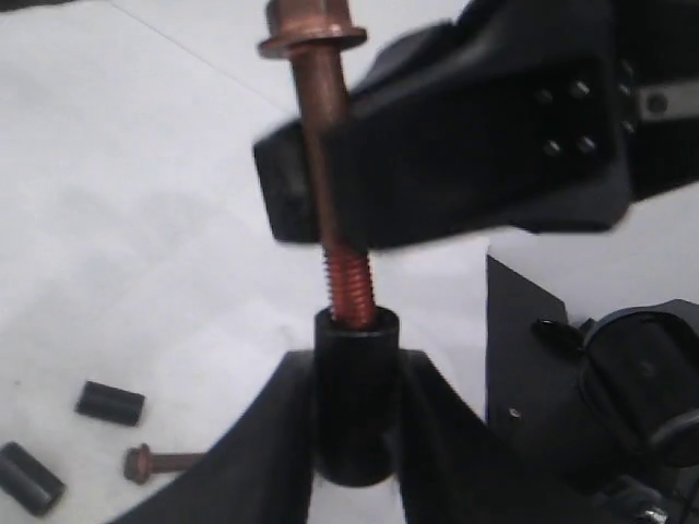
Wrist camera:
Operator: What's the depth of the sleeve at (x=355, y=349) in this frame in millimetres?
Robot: The distance between the lens and the sleeve at (x=355, y=349) is 100 millimetres.
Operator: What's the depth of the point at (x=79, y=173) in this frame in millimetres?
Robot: The distance between the lens and the point at (x=79, y=173) is 422 millimetres.
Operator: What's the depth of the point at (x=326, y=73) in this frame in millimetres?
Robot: The distance between the lens and the point at (x=326, y=73) is 90 millimetres.
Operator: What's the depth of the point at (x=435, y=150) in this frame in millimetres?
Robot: The distance between the lens and the point at (x=435, y=150) is 100 millimetres.
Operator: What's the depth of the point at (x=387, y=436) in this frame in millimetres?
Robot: The distance between the lens and the point at (x=387, y=436) is 105 millimetres.
